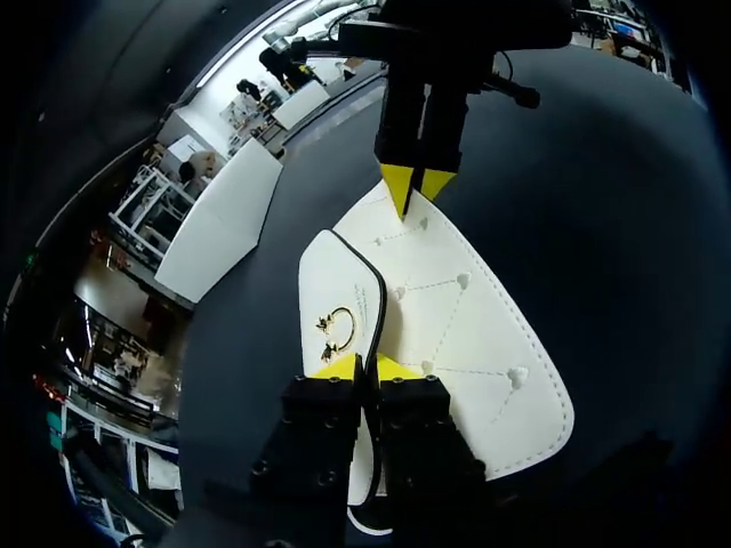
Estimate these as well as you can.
- What is the distance between the camera and the gold clasp at (334, 331)? Round it.
- 6 inches.
- what depth is the white bag at (468, 331) at
Round it.
- 4 inches.
- Between the spot at (521, 123) and the spot at (374, 265), which is nearer the lens?
- The spot at (374, 265).
- Estimate how far from the lens the spot at (314, 224) is. Round it.
- 14 inches.
- In terms of depth, which comes first from the camera: the spot at (230, 135) or the spot at (289, 363)?
- The spot at (289, 363).
- How far is the spot at (476, 130) from me, looking through this camera? Round it.
- 10 inches.
